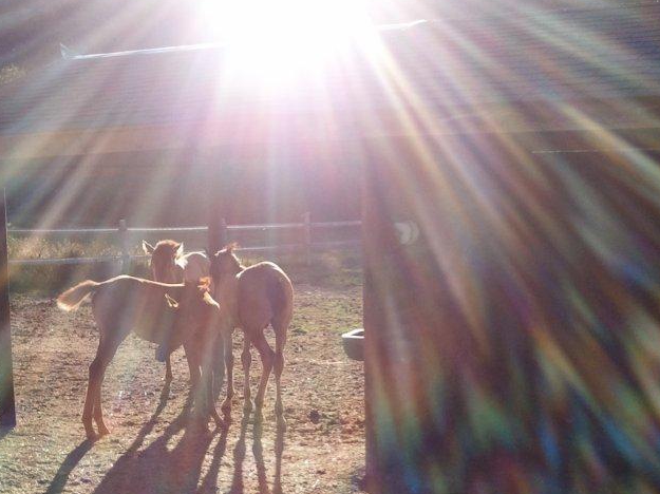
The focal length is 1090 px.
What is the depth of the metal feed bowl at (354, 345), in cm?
853.1
